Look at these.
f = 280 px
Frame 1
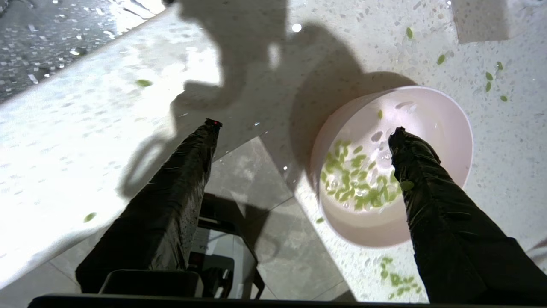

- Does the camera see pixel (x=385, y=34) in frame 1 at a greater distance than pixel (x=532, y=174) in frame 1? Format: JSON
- {"answer": false}
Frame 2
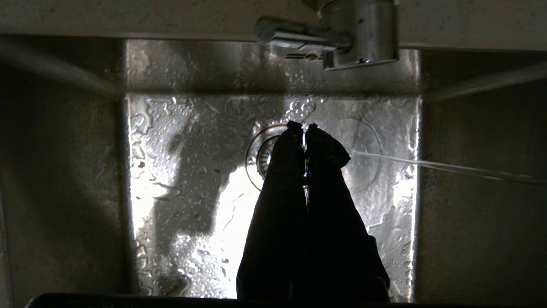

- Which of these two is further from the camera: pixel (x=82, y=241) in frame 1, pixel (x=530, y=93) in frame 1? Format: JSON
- {"answer": "pixel (x=530, y=93) in frame 1"}
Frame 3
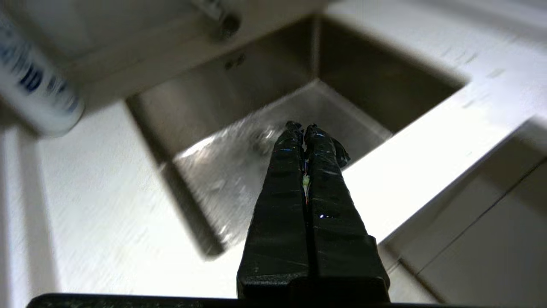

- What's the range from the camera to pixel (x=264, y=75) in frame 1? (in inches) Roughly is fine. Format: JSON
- {"answer_in": 8}
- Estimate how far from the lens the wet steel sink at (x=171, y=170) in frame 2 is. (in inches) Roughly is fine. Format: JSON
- {"answer_in": 17}
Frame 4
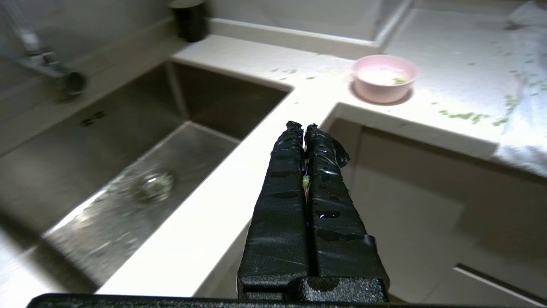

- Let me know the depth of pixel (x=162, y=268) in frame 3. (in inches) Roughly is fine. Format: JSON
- {"answer_in": 13}
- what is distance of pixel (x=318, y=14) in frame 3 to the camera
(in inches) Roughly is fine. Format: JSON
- {"answer_in": 27}
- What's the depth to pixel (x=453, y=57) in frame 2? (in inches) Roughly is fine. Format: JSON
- {"answer_in": 11}
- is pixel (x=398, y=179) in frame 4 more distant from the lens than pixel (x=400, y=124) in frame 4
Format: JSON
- {"answer": true}
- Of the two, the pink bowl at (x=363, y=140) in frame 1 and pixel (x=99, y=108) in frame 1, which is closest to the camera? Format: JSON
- {"answer": "pixel (x=99, y=108) in frame 1"}
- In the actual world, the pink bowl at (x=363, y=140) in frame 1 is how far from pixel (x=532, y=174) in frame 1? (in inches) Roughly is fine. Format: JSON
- {"answer_in": 10}
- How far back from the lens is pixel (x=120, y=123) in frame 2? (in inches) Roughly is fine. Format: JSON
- {"answer_in": 16}
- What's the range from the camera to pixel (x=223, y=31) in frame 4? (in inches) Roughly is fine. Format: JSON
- {"answer_in": 32}
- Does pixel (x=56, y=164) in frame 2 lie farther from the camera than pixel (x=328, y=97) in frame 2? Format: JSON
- {"answer": false}
